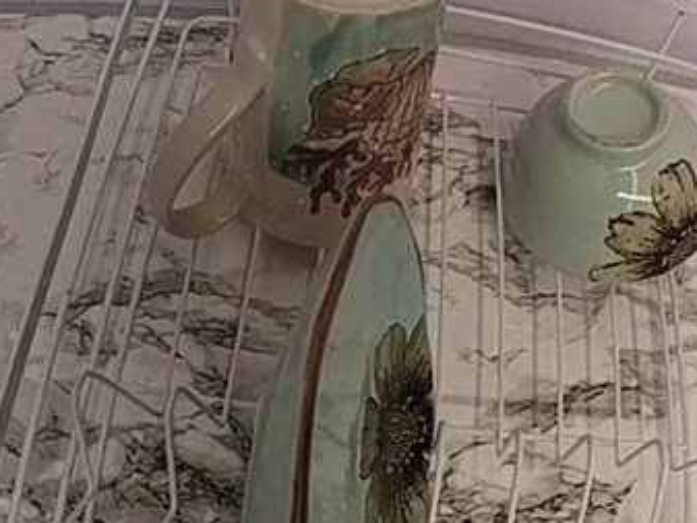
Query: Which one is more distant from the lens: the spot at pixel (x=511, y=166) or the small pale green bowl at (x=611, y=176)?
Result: Farther: the spot at pixel (x=511, y=166)
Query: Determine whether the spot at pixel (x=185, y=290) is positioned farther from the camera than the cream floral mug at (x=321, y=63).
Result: yes
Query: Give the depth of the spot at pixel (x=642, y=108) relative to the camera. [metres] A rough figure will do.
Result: 0.31 metres.
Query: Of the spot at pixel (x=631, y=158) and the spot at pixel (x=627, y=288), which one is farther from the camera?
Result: It would be the spot at pixel (x=627, y=288).
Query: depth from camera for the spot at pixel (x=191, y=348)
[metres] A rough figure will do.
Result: That's 0.33 metres.
